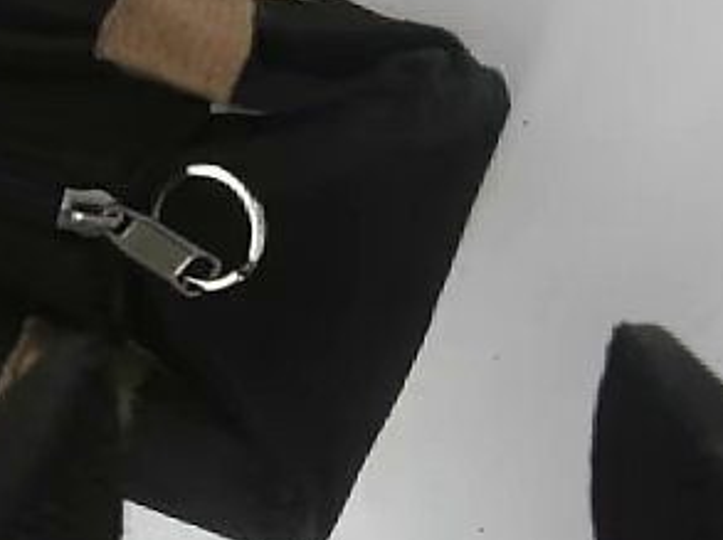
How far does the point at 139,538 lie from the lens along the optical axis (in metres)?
0.408

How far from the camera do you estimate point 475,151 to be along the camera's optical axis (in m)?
0.333

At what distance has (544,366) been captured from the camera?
15.91 inches

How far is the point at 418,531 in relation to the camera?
0.407 meters

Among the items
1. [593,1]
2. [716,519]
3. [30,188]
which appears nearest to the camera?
[716,519]

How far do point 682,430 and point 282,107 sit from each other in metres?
0.151

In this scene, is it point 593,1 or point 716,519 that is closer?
point 716,519

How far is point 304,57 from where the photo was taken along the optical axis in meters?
0.259

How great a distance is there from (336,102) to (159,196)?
4.2 cm

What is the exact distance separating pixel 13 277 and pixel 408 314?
0.441 feet

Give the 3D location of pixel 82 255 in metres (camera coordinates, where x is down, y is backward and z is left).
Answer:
(-0.003, -0.224, 0.051)

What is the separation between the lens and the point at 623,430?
11.1 cm

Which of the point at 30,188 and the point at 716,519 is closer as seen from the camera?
the point at 716,519

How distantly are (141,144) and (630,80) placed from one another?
22.1 cm

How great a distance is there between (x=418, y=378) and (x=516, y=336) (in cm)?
3.6

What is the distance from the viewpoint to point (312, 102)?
240mm

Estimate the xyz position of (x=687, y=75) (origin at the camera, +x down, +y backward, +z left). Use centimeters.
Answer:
(-6.5, -39.9, -10.8)

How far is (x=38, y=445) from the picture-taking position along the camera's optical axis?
0.095m

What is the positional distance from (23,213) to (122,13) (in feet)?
0.137

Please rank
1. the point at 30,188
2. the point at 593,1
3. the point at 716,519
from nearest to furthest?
the point at 716,519 → the point at 30,188 → the point at 593,1

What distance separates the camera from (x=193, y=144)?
0.229 meters

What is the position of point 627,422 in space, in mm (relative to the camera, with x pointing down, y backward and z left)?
(13, -109, -24)
